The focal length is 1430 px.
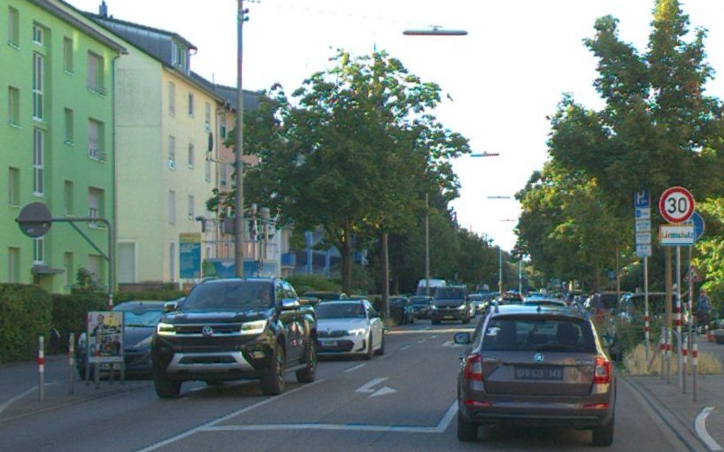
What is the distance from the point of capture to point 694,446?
15.5 metres

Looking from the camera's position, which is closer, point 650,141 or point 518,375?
point 518,375

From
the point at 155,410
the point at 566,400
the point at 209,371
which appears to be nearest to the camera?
the point at 566,400

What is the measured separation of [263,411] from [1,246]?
113 feet

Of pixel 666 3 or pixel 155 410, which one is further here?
pixel 666 3

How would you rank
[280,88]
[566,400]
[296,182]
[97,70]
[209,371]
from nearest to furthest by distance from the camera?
1. [566,400]
2. [209,371]
3. [296,182]
4. [280,88]
5. [97,70]

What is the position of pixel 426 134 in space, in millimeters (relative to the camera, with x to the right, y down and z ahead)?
(2487, -3387, 55670)

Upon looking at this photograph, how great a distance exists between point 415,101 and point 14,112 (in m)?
14.8

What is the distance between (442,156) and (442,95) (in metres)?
2.37

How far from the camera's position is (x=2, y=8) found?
52438 mm

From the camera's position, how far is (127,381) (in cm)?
2718

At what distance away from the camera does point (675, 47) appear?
2875cm

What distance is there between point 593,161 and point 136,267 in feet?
159

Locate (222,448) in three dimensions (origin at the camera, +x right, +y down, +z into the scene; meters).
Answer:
(-1.40, 2.15, 14.81)

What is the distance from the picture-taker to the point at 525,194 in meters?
65.8

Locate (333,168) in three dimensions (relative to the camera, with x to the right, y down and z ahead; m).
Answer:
(-1.04, -2.04, 54.38)

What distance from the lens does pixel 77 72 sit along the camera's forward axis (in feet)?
199

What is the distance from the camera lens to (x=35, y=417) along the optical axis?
65.0 feet

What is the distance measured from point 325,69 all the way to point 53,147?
1078 cm

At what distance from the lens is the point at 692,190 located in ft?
91.2

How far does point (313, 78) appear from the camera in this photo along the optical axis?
194 ft

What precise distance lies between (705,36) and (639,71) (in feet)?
5.21

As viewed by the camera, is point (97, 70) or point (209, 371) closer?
point (209, 371)
